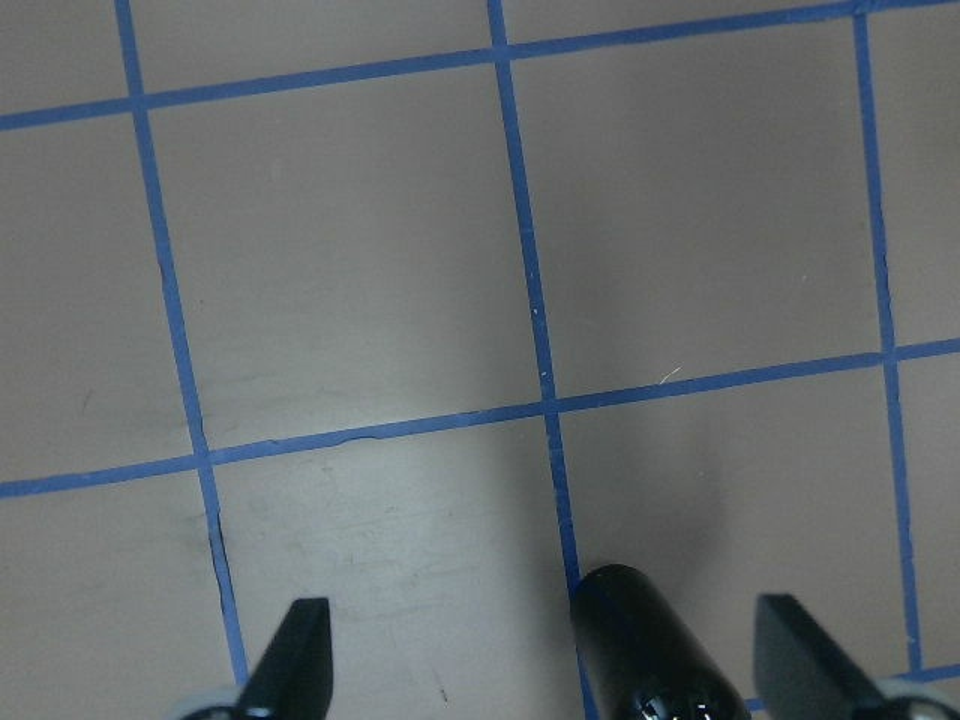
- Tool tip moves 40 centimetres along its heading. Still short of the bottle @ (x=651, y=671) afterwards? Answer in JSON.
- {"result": false}
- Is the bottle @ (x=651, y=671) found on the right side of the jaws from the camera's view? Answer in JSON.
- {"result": true}
